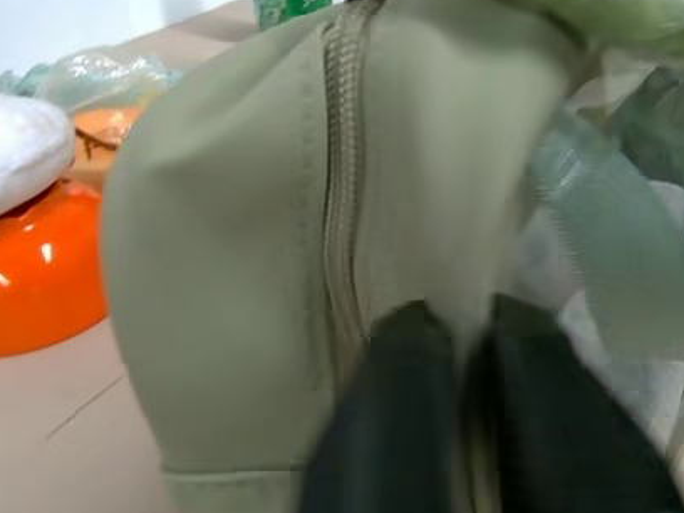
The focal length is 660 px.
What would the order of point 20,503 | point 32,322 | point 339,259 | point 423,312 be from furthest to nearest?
point 32,322, point 20,503, point 339,259, point 423,312

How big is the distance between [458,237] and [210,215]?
1.76 inches

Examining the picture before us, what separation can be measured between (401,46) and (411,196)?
0.024 meters

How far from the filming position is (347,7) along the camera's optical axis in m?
0.113

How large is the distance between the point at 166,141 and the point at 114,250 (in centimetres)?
2.2

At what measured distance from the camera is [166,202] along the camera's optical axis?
11.7 centimetres

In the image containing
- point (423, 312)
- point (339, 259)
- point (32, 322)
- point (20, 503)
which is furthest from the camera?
point (32, 322)

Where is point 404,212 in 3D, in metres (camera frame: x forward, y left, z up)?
(0.102, -0.010, 0.007)

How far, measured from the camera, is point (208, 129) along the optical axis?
0.375 feet

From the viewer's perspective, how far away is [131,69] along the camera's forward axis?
0.428 meters

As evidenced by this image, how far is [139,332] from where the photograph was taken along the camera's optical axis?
4.98 inches

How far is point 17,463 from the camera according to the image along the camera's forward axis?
25.4 cm

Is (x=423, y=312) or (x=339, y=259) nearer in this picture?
(x=423, y=312)

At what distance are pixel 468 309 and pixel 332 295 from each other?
3.1cm

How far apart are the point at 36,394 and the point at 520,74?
257 millimetres

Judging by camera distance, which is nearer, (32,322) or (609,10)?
(609,10)

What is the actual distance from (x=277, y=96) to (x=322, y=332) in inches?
1.62

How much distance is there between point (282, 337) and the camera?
0.395 feet

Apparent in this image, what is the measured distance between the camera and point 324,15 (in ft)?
0.373

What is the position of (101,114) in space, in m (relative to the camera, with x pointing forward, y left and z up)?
(0.400, 0.139, 0.082)

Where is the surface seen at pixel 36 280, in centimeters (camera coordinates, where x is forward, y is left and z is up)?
(30.1, 13.3, -1.1)

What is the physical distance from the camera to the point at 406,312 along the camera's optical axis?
9.3cm

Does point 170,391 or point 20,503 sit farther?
point 20,503
